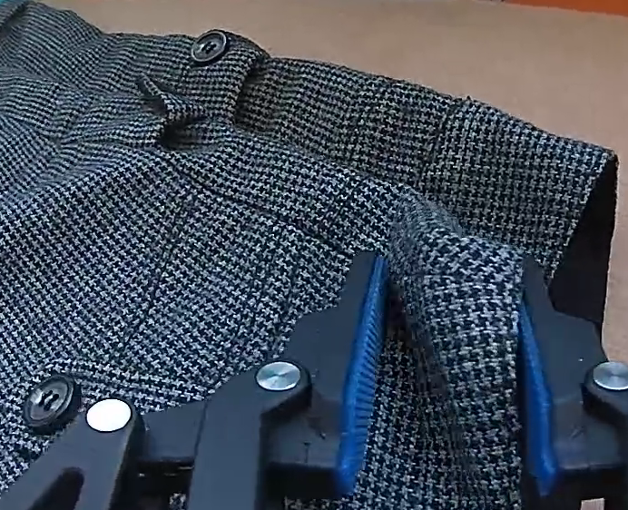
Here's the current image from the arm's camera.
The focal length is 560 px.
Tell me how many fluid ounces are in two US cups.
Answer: Two US cups contain 16 US fluid ounces.
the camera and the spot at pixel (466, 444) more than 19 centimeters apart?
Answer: No
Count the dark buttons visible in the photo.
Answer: There are two dark buttons visible.
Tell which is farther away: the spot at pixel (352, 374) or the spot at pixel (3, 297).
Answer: spot at pixel (3, 297)
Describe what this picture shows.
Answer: A black robotic gripper with blue pads has a fold of a dark houndstooth garment with buttons between its jaws, above a tan surface.
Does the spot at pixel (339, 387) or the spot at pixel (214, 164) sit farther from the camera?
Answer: spot at pixel (214, 164)
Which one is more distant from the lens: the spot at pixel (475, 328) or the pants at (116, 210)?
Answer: pants at (116, 210)
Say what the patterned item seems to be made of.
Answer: Woven fabric
